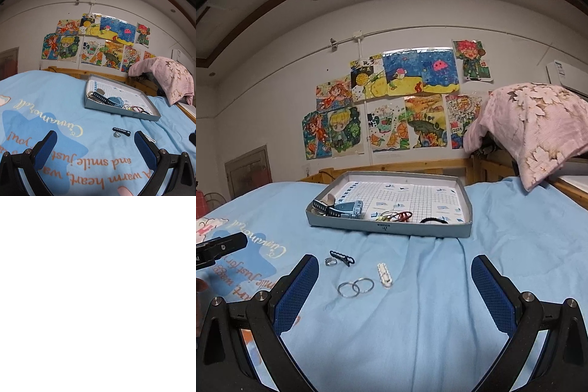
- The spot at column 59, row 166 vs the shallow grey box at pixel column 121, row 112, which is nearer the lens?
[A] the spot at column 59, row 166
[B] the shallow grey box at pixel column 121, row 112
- A
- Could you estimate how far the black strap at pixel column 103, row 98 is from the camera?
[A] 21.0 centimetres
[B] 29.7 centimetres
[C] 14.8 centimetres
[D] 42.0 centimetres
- B
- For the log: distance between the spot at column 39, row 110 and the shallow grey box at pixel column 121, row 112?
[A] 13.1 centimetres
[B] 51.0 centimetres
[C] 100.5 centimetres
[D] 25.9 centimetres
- D
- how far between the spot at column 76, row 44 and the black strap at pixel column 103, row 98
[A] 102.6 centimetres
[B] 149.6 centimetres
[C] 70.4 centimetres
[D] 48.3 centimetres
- A
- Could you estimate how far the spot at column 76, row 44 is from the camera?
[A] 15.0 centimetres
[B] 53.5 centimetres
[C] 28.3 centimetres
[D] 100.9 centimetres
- D
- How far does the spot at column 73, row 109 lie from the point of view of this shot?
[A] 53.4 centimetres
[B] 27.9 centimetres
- B
